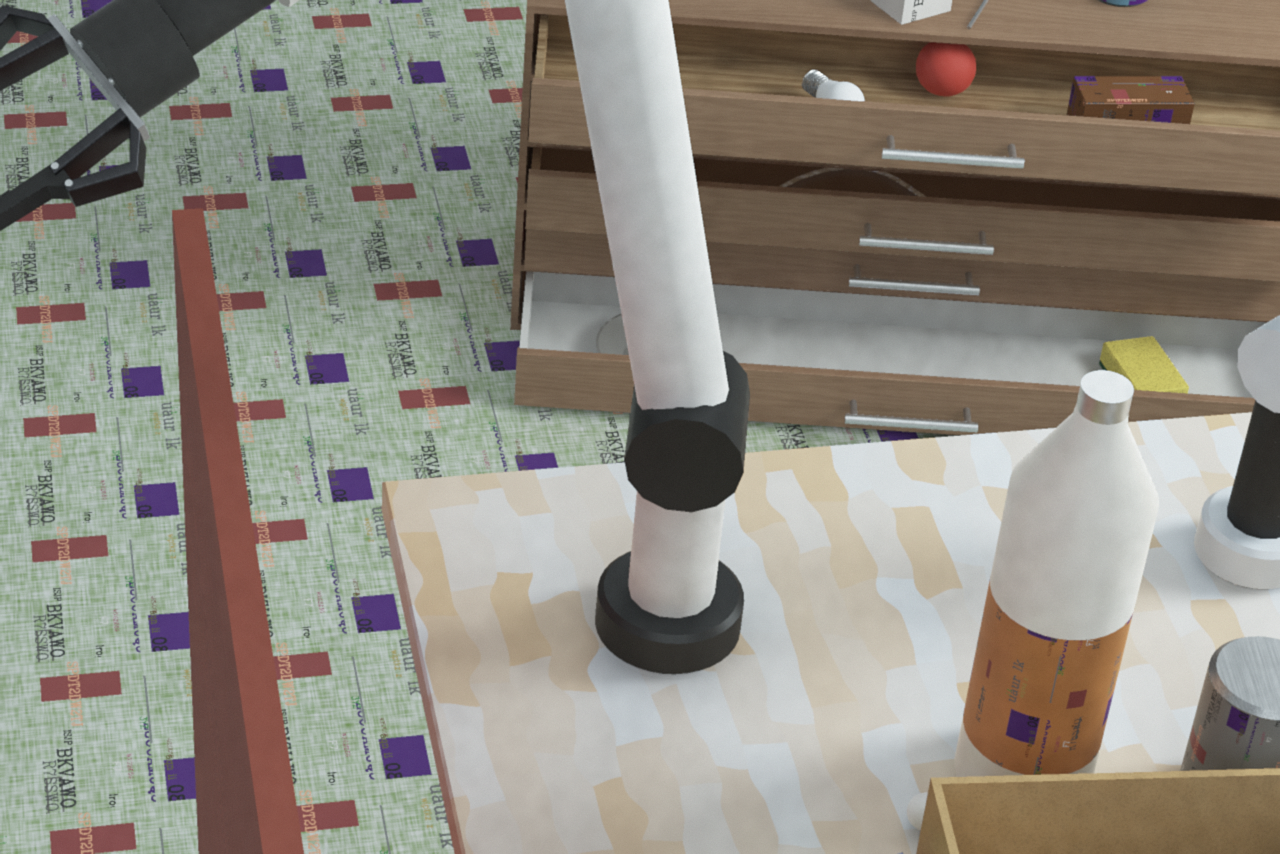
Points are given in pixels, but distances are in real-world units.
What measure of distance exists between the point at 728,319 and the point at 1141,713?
1.498 meters

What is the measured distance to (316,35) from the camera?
12.278 ft

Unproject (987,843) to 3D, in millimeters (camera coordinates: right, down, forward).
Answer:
(212, 254, 1708)

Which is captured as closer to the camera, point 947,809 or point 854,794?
point 947,809

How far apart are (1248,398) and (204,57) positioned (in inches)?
56.75

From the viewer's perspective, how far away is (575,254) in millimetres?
3178

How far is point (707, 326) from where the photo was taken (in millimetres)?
1698

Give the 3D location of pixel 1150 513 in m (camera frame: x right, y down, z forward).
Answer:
(0.296, 0.050, 1.627)

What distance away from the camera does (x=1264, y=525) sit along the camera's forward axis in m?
1.925

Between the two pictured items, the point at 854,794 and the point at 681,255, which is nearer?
the point at 681,255

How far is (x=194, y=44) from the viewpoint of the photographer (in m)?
1.720

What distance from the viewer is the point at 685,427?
1714 mm

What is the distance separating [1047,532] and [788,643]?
0.297 metres

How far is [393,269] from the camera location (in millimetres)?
3337

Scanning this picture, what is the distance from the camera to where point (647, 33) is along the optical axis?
1.566 metres

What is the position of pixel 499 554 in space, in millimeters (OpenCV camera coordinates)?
(-96, 87, 1918)

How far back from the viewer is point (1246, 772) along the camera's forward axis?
169.6cm

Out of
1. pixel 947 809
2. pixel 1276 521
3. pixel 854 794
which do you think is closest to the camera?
pixel 947 809

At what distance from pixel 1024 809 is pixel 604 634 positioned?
312mm

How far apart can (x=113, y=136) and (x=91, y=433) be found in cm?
140.1

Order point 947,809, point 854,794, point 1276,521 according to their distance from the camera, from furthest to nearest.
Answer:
point 1276,521
point 854,794
point 947,809

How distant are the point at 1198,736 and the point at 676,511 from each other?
0.353 m
